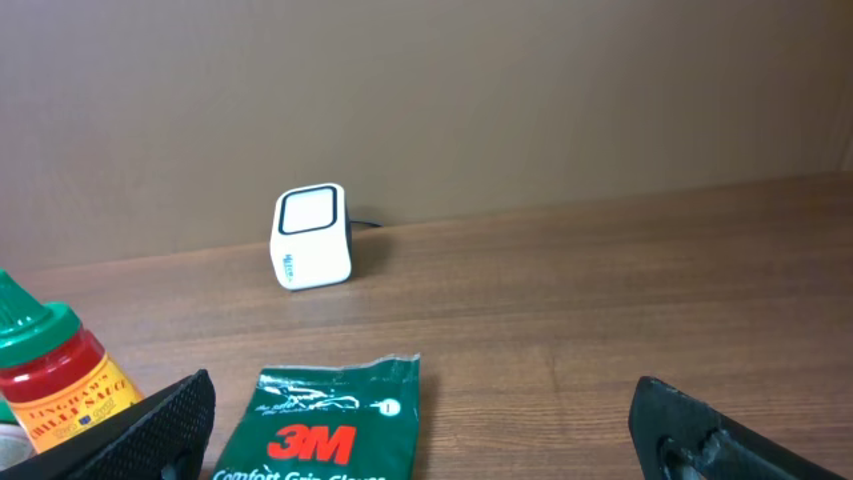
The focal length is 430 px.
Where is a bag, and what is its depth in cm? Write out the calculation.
Location: (327, 427)
Edge pixels: (243, 417), (417, 417)
Span in the image = 417 − 243 = 174 px
True span ≈ 13.2 cm
Depth = focal length × true span / span in the image = 430 × 13.2 / 174 = 32.6 cm
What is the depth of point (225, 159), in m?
0.611
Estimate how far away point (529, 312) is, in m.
0.411
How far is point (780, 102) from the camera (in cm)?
54.2
